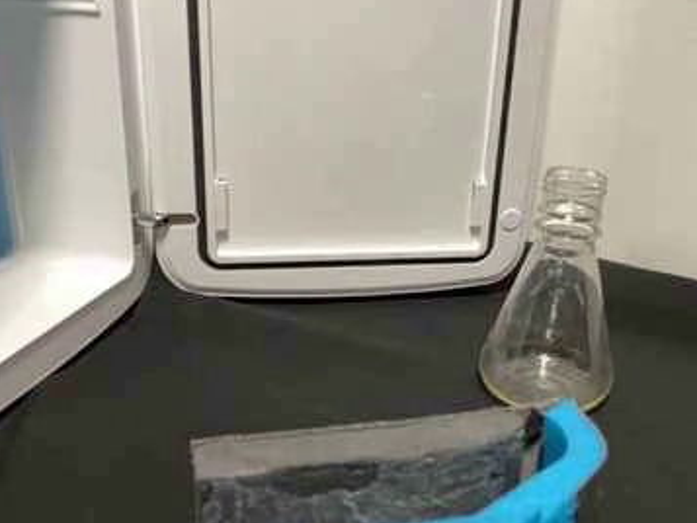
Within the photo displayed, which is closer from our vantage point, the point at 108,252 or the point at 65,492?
the point at 65,492

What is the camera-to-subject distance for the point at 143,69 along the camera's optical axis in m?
0.554

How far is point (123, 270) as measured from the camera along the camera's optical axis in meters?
0.577

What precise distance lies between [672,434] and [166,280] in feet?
1.193

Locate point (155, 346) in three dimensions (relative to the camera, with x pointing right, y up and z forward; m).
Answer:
(-0.117, -0.053, 0.548)

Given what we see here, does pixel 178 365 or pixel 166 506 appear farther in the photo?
pixel 178 365

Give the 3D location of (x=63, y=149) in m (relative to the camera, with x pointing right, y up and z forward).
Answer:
(-0.171, 0.067, 0.569)

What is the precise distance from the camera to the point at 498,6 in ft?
1.890

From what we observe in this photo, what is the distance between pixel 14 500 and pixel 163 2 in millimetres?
294

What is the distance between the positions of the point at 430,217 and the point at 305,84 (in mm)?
128

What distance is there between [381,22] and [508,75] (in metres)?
0.093

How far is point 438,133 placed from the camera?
1.986 ft

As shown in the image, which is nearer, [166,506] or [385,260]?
[166,506]

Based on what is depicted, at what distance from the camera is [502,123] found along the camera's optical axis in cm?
61.2

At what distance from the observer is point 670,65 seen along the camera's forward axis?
65.8cm

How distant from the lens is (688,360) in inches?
21.79

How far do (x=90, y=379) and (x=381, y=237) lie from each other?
0.221 m

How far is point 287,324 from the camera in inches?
23.02

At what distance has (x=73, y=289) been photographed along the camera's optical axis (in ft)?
1.799

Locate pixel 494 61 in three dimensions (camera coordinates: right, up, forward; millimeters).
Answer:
(98, 133, 591)
